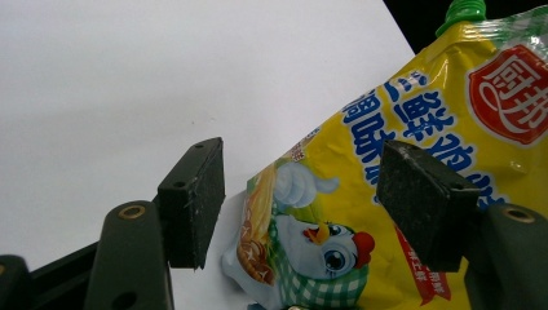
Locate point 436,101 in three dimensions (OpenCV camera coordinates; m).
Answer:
(0.077, -0.025, 0.132)

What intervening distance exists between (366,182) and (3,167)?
7.34 inches

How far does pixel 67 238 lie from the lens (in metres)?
0.149

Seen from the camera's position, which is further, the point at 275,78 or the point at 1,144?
the point at 275,78

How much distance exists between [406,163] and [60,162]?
0.179 meters

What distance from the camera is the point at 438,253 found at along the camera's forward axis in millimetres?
71

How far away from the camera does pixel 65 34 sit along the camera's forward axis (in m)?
0.188

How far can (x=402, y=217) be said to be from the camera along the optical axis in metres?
0.086

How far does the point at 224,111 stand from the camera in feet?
0.794

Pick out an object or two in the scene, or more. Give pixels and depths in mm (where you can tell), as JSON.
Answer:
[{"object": "glossy plastic pouch", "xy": [390, 248], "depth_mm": 122}, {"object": "green plastic cap", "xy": [463, 9]}]

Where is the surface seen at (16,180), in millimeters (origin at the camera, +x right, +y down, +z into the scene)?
(-135, 13, 146)

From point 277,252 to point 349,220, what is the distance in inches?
1.82

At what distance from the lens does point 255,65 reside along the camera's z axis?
0.939ft

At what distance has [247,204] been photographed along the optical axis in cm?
18.6

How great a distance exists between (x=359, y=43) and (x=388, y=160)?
1.334ft

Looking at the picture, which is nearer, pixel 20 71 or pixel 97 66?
pixel 20 71

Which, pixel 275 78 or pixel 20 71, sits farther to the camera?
pixel 275 78

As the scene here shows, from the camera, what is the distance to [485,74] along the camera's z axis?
0.121 metres
